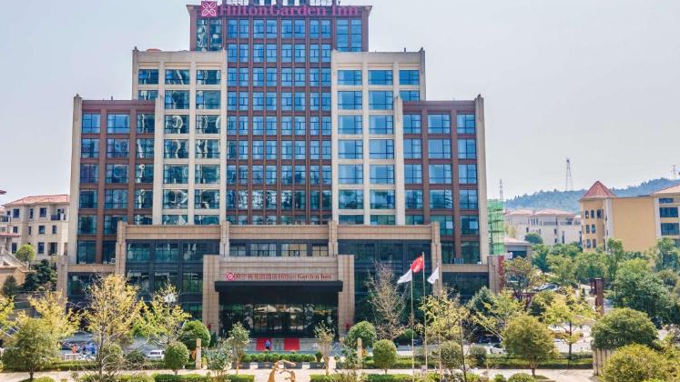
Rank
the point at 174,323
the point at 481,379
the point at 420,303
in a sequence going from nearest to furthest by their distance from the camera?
1. the point at 481,379
2. the point at 174,323
3. the point at 420,303

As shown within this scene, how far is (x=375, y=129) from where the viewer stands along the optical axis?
226 feet

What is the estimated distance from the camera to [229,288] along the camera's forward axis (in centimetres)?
5395

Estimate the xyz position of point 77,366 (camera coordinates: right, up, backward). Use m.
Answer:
(-17.06, -11.41, -38.01)

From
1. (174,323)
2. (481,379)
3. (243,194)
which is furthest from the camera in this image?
(243,194)

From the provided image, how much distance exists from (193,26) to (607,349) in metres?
56.5

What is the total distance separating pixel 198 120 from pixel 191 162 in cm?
500

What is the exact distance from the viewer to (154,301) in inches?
1878

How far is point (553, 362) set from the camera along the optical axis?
4373 cm

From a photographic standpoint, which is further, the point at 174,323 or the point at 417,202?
the point at 417,202

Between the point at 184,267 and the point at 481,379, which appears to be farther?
the point at 184,267

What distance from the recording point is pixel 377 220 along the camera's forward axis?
224ft

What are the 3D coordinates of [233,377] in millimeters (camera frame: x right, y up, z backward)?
(-6352, -11123, -35512)

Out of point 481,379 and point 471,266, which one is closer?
point 481,379

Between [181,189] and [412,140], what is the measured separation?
26.7 meters

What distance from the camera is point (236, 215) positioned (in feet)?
222

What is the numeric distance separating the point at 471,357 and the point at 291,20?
49.6 m

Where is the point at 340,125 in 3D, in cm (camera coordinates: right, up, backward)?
(6, 762, -6917)

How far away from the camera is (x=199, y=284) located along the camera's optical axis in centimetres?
5702

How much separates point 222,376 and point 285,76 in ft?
162

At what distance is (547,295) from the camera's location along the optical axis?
55.0 metres

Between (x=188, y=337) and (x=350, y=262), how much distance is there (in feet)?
61.5

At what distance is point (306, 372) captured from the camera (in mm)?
39320
